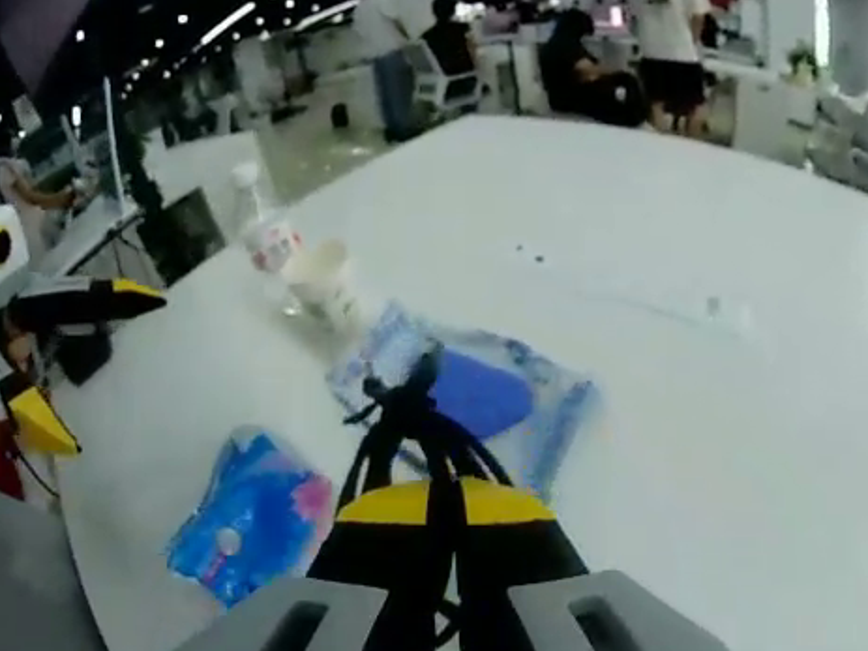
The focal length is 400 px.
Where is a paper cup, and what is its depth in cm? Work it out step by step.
Location: (317, 276)
Endpoints: (297, 299), (351, 282)
Size in the image = √((351 − 297)² + (299 − 282)²) = 57 px
True size ≈ 5.2 cm
Distance from the camera = focal length × true size ÷ size in the image = 400 × 5.2 ÷ 57 = 36.5 cm
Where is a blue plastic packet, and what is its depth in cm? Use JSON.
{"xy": [259, 522], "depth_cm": 22.6}
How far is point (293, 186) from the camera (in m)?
3.222
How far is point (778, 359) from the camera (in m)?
0.261
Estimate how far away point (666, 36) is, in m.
1.632
